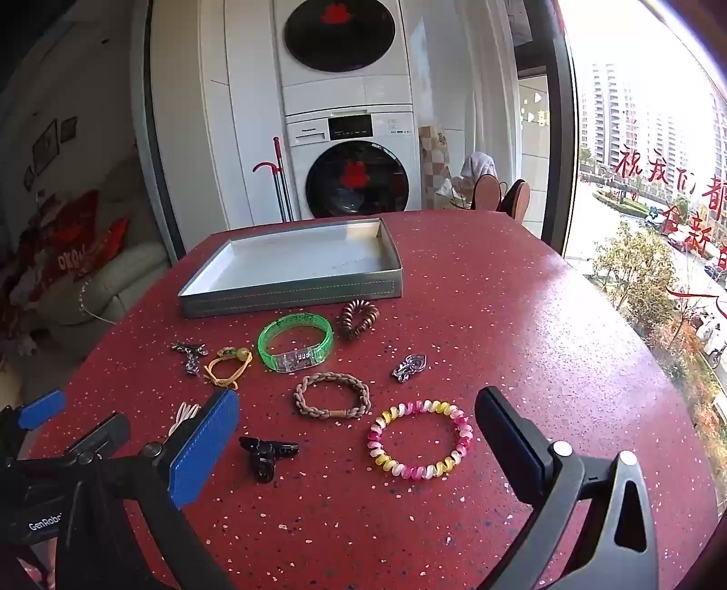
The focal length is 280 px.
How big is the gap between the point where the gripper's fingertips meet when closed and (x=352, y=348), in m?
0.136

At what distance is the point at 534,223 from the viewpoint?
4.444ft

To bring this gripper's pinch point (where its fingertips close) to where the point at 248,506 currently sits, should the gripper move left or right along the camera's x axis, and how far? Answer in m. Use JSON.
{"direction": "left", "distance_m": 0.072}

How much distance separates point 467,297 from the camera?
1.030ft

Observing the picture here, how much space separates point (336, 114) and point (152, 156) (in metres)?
0.858

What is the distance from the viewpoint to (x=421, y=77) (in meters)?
1.047

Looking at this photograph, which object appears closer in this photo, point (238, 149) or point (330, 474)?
point (330, 474)

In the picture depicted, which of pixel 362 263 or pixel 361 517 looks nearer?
pixel 361 517

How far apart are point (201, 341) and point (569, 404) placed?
384 mm

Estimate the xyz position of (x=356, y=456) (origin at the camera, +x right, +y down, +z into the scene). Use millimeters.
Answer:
(0, 100, 173)

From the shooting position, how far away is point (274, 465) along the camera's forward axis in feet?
0.530

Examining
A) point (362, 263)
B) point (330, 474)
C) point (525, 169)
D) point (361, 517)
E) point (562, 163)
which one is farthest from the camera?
point (525, 169)

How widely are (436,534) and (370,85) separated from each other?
1427 mm

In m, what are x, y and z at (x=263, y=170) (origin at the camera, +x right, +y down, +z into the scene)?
(-0.461, -0.696, 1.217)

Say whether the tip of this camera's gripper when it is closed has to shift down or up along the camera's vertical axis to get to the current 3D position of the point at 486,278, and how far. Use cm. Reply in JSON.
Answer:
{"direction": "up", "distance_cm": 7.9}

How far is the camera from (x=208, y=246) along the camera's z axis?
23.42 inches

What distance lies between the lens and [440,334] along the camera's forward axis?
26.8cm

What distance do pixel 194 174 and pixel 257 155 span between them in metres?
0.369

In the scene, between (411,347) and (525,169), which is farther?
(525,169)

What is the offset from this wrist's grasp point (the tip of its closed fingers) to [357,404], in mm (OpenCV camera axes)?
(0, 38, 82)

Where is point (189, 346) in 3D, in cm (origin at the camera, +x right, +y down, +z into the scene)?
(-19.3, 4.2, 28.1)

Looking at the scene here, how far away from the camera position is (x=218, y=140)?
36.33 inches

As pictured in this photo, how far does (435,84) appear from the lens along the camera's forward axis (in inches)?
41.94

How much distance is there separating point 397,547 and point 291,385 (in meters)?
0.158

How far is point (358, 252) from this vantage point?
44.1cm

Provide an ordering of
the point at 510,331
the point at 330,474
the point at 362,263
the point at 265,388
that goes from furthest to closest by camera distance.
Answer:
the point at 362,263 > the point at 510,331 > the point at 265,388 > the point at 330,474

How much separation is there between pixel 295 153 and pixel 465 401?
1311 millimetres
